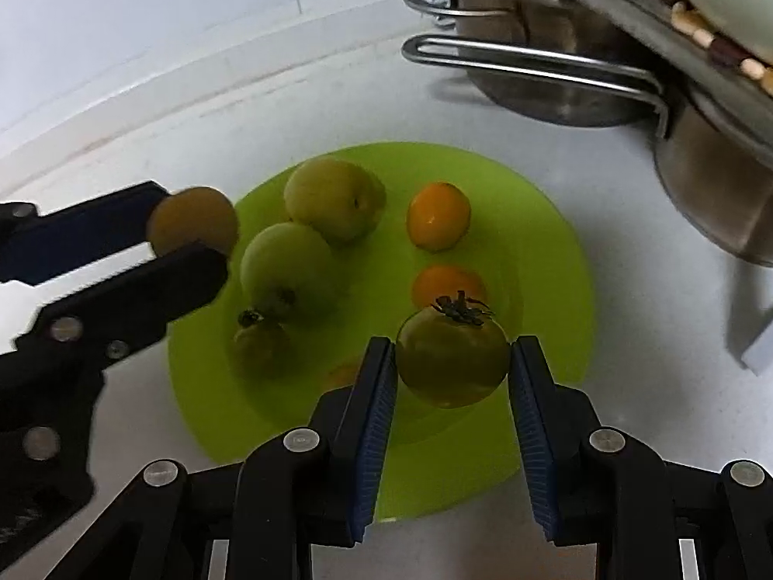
1. What would you say the width of the green tomato @ [452, 358] is? Report lengths in m. Number only.
0.027
2. Who's closer to the camera, the green tomato @ [452, 358] or the lime-green plate?
green tomato
